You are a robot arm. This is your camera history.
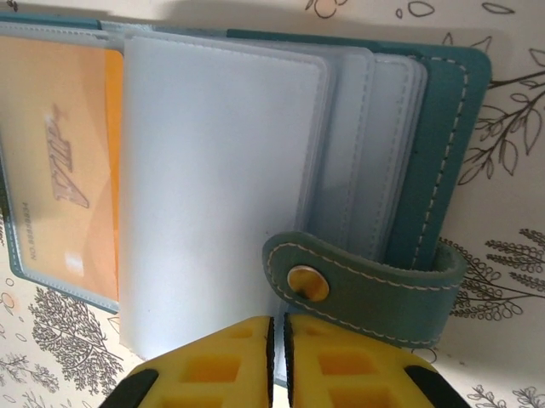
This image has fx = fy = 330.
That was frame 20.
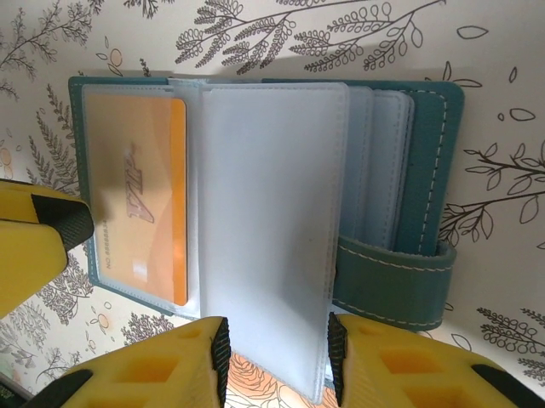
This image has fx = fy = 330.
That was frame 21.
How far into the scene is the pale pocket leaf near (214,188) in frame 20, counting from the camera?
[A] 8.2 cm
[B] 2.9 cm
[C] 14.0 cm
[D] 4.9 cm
[A] 8.2 cm
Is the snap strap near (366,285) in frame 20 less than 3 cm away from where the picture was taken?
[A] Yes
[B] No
[B] No
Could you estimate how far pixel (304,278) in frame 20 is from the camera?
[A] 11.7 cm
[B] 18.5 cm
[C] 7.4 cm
[C] 7.4 cm
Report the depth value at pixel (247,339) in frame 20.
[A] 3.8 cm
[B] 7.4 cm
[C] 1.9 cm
[B] 7.4 cm
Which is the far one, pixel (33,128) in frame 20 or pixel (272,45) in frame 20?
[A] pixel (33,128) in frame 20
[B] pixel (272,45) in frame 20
[A] pixel (33,128) in frame 20
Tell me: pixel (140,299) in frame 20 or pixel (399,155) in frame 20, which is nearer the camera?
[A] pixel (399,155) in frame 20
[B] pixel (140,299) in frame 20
[A] pixel (399,155) in frame 20
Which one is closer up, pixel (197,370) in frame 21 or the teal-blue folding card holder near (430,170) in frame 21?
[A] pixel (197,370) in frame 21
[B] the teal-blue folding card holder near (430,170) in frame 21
[A] pixel (197,370) in frame 21
